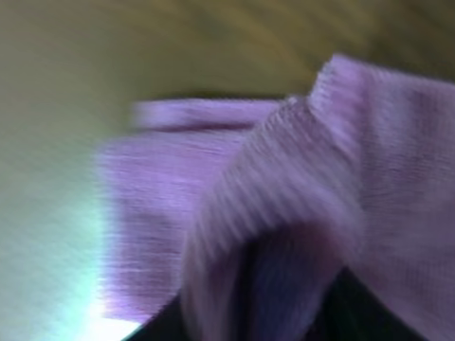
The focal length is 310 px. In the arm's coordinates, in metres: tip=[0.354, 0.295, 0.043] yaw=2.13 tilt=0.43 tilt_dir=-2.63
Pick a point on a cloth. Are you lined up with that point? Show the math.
Cloth: at (368, 175)
Going straight down, the gripper lands at: (267, 241)
Error right in the picture ≈ 0.045 m
Error up in the picture ≈ 0.032 m
Picture right, in the arm's axes = (cos(yaw), sin(yaw)) = (cos(2.13), sin(2.13)) = (-0.531, 0.848)
Picture up, in the arm's axes = (-sin(yaw), cos(yaw)) = (-0.848, -0.531)
Move = error right × picture right + error up × picture up = 0.045 × (-0.531, 0.848) + 0.032 × (-0.848, -0.531) = (-0.051, 0.021) m
New position = tip + move = (0.354, 0.295) + (-0.051, 0.021) = (0.303, 0.316) m
Length of the move = √((-0.051)² + 0.021²) = 0.055 m
Lined up (within 0.02 m)? 0.055 ≥ 0.02, so no
